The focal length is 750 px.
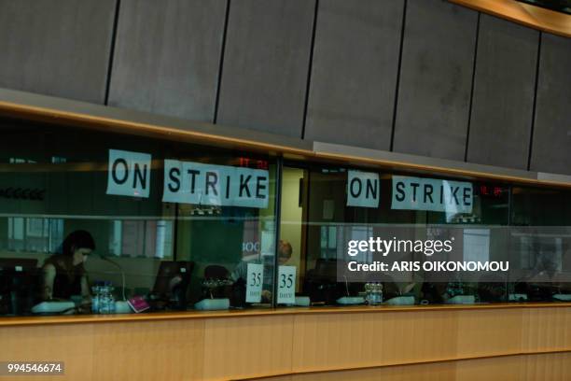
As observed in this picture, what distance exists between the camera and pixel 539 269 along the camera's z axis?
11164mm

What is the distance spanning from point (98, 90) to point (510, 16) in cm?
597

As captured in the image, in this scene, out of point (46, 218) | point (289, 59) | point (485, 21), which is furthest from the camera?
point (485, 21)

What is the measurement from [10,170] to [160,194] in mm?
1547

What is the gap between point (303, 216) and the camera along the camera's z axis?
8.66 m

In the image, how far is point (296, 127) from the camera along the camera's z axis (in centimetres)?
832

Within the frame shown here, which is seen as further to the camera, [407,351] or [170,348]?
[407,351]

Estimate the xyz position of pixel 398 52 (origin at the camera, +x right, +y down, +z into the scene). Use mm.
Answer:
(1381, -1677, 9148)

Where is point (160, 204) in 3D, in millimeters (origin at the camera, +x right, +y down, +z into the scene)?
(-1237, 134, 7457)

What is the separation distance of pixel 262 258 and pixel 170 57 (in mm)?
2453

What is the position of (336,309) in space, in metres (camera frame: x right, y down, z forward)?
(0.59, 1.38, 8.73)

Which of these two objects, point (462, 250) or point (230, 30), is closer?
point (230, 30)

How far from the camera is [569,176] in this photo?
1117 cm

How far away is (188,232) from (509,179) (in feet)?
16.8

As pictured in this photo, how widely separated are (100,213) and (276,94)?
7.67ft

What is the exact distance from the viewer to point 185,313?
747cm

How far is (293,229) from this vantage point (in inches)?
337

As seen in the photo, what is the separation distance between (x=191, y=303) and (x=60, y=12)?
3.13 m

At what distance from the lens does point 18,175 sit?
252 inches

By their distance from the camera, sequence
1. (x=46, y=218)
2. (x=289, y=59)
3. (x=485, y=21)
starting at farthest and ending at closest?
(x=485, y=21) > (x=289, y=59) > (x=46, y=218)

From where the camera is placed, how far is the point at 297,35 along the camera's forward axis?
8.20 meters

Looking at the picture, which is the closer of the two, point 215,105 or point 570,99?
point 215,105

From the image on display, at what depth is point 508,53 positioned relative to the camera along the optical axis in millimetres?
10234
